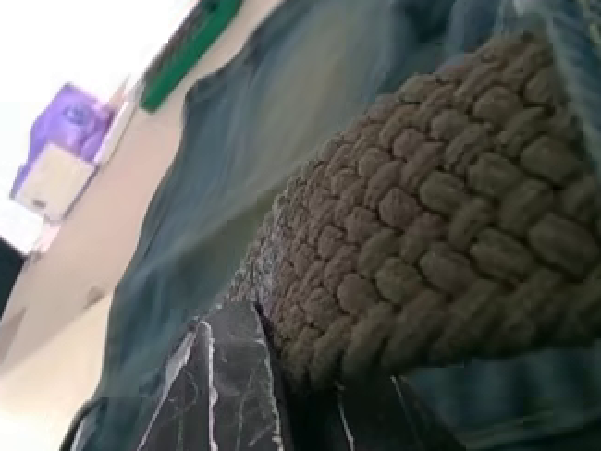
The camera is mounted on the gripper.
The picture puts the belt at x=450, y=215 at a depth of 6.5 centimetres.
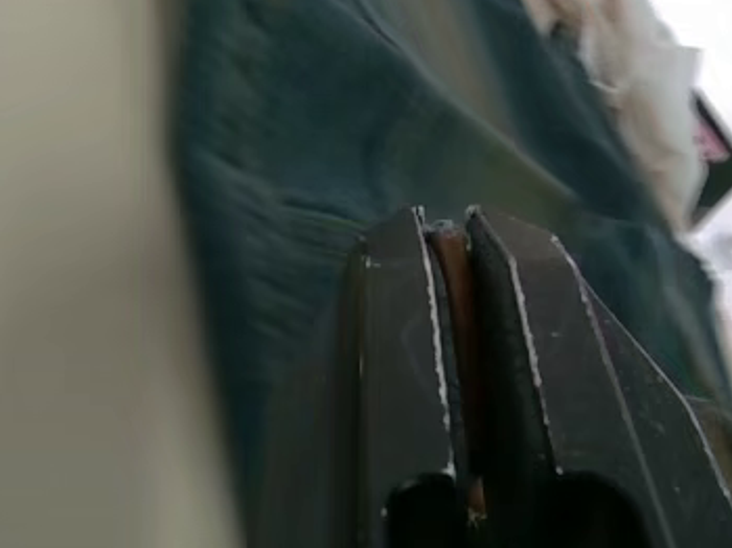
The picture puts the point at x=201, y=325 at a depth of 13.3 centimetres.
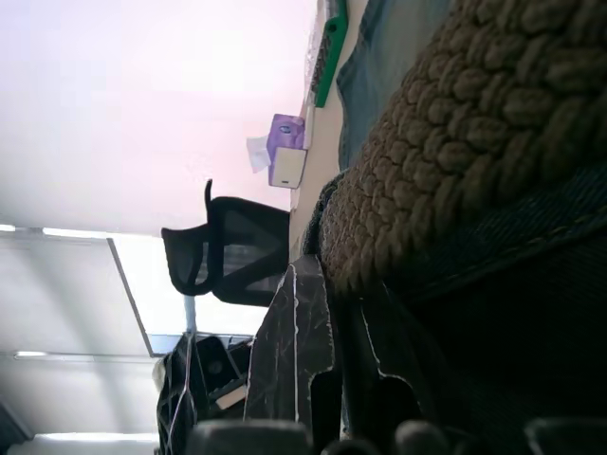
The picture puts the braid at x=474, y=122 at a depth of 6.1 centimetres.
